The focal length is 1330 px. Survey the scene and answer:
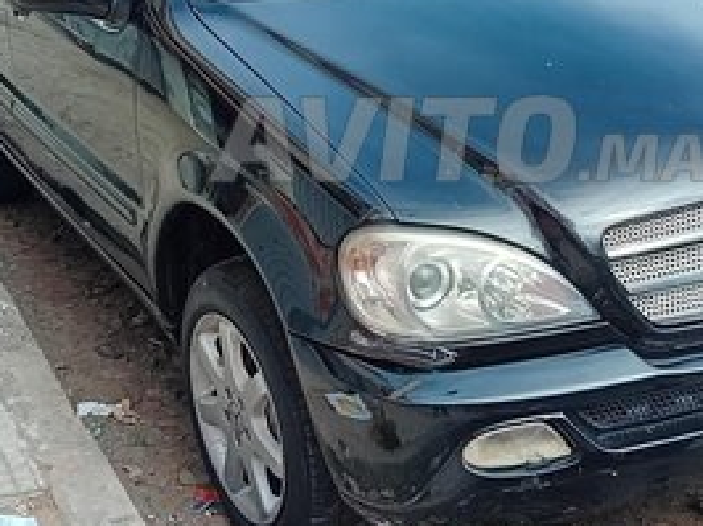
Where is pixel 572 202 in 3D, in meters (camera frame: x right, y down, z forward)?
(0.43, -0.12, 2.60)

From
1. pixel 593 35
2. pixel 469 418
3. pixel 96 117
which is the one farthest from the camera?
pixel 96 117

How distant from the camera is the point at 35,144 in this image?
4.64 meters

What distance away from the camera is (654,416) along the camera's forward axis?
2.62m

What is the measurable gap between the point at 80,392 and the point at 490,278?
6.82ft

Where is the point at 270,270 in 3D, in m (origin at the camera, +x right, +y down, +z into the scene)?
(-0.17, 0.01, 2.85)

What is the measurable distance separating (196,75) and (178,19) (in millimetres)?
221

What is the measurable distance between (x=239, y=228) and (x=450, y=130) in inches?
21.5

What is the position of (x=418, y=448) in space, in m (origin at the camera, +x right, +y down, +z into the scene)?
(0.13, 0.35, 2.59)

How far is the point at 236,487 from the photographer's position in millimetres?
3371

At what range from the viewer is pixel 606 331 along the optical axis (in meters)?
2.60

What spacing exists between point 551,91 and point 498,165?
0.28 m

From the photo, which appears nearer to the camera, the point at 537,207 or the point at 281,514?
the point at 537,207

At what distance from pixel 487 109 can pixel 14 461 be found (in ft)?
5.27

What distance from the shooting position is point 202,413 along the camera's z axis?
3.45 metres

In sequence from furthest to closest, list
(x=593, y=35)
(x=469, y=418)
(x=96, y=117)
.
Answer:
(x=96, y=117)
(x=593, y=35)
(x=469, y=418)

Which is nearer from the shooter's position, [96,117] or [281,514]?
[281,514]

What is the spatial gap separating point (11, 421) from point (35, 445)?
16cm

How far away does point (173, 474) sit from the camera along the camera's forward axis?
380 cm

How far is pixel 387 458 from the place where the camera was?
2.64 m

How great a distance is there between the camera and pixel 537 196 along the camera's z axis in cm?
260

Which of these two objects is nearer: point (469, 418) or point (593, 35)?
point (469, 418)

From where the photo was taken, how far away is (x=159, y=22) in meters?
3.37
